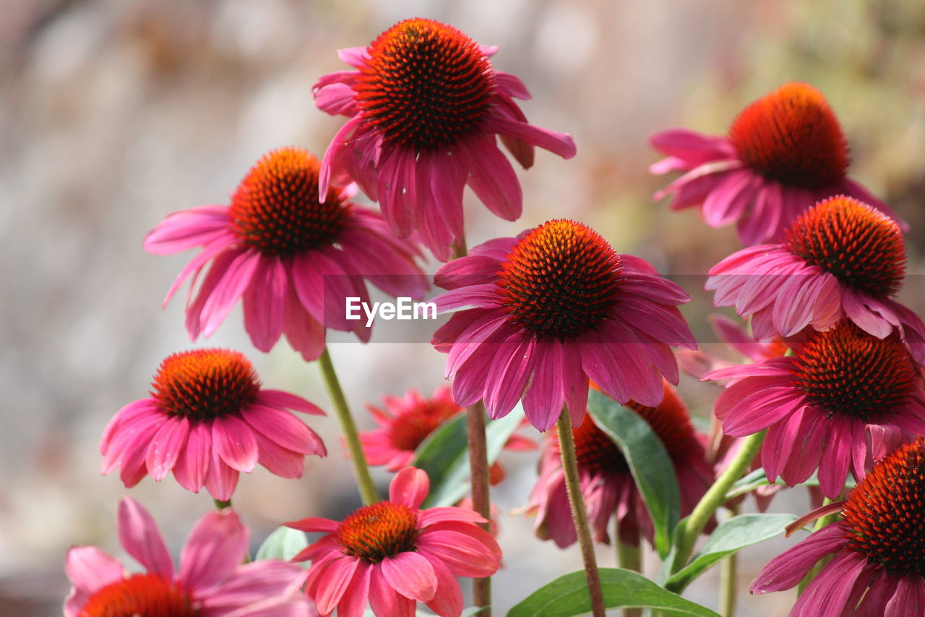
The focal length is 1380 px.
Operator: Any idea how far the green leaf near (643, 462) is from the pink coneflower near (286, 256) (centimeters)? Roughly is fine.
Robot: 12 centimeters
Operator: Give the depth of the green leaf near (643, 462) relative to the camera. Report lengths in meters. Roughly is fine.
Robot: 0.41 meters
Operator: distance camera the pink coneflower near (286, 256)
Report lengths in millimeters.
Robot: 421 millimeters
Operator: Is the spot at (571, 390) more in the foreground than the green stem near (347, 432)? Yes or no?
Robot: Yes
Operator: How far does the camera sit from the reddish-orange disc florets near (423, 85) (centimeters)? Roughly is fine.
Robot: 39 centimeters
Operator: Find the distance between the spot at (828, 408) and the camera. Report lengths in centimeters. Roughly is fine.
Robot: 37 centimeters
